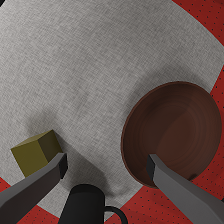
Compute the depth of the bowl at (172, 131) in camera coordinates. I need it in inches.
8.1 in
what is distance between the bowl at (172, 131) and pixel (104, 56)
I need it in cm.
15.1 cm
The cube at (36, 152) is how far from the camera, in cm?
16.0 cm
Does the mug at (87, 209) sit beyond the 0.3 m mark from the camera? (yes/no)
no
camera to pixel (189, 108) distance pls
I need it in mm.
198 mm
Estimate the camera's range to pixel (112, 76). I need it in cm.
19.9 cm
